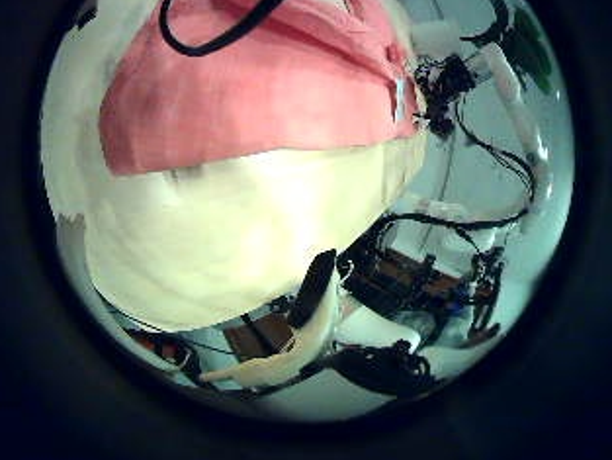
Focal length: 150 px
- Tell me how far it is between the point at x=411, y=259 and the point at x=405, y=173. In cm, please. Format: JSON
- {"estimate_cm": 144.6}
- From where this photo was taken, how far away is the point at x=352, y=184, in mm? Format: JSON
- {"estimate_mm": 270}
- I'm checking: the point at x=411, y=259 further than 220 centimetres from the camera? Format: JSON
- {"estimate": false}
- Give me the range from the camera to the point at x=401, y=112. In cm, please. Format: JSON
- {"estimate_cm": 22.6}
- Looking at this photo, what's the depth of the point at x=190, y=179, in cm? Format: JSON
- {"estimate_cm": 11.2}
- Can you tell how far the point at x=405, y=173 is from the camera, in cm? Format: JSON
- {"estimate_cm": 47.3}
